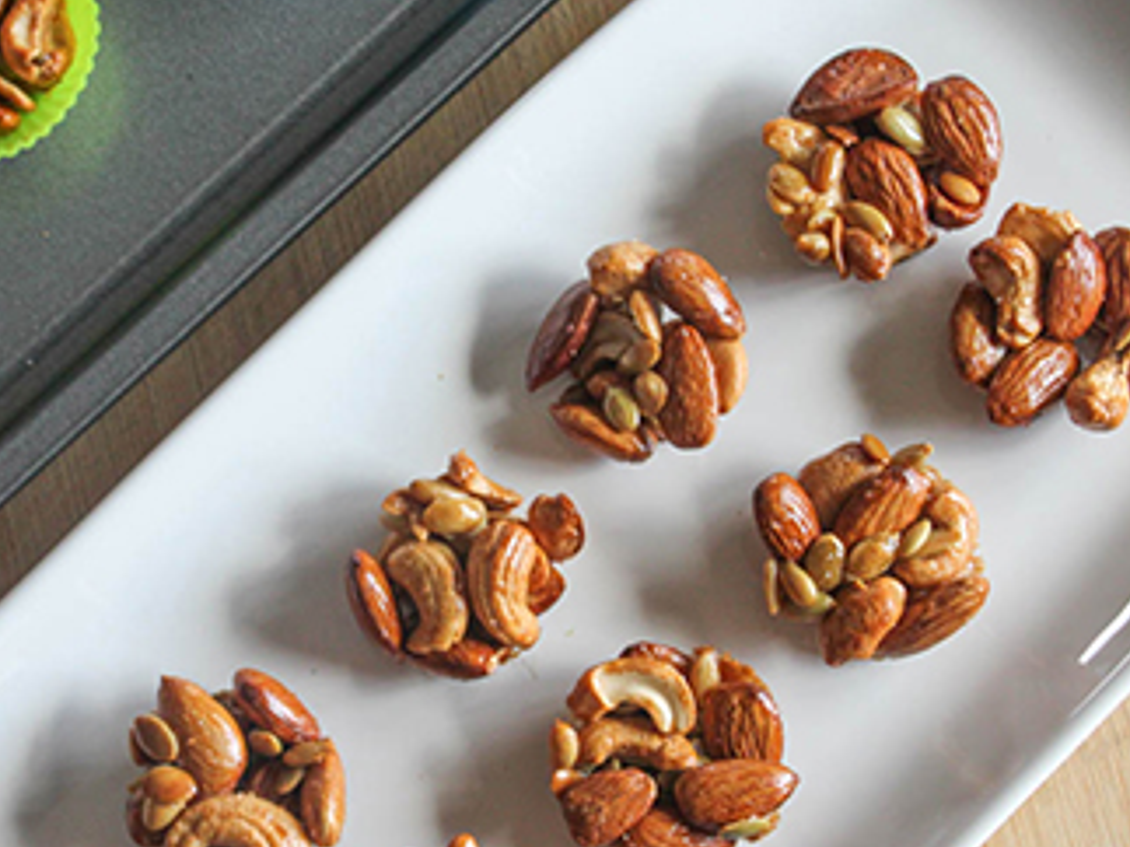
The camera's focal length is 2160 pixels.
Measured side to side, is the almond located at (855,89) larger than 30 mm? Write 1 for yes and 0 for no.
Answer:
0
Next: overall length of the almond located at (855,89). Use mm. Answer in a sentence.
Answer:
That's around 23 mm.
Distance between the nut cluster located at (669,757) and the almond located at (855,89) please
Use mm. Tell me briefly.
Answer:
~126 mm
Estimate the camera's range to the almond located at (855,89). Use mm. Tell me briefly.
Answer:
Looks like 395 mm.
